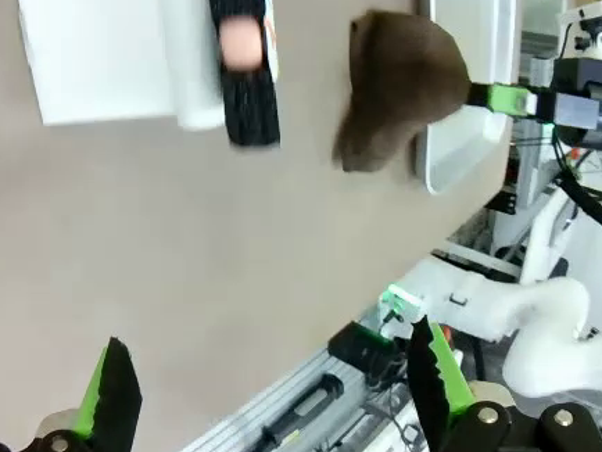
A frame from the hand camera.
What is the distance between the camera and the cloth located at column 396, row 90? Roughly 17.7 in.
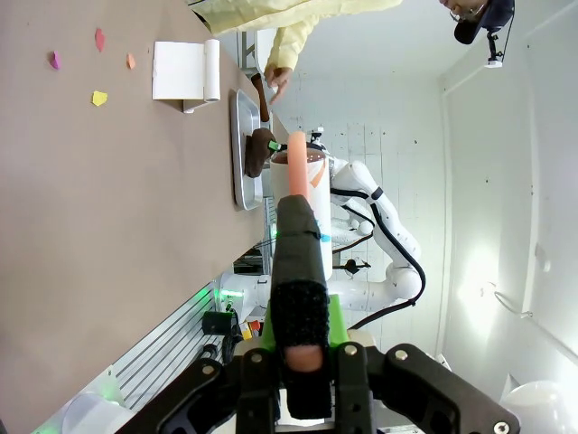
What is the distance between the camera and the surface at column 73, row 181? Roughly 11.5 in.
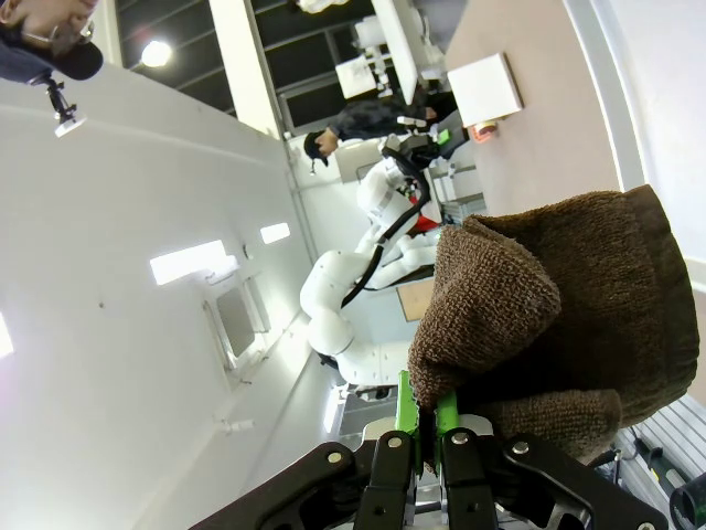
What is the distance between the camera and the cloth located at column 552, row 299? Roughly 4.3 in.
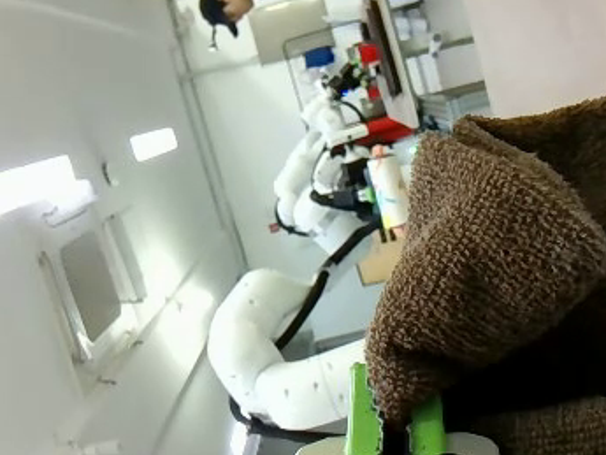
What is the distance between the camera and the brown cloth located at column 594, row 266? Roughly 4.5 in.
